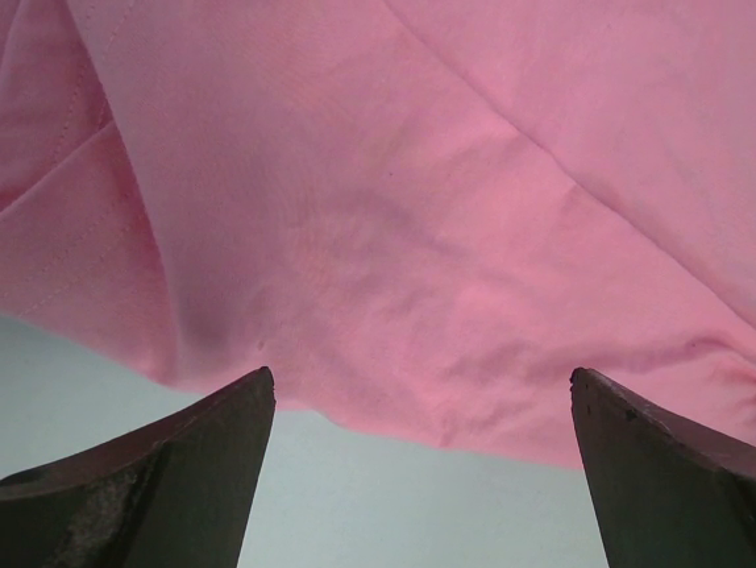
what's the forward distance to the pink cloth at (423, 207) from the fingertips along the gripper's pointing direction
Only counting the approach direction, the pink cloth at (423, 207) is forward of the fingertip plane by 0.065 meters.
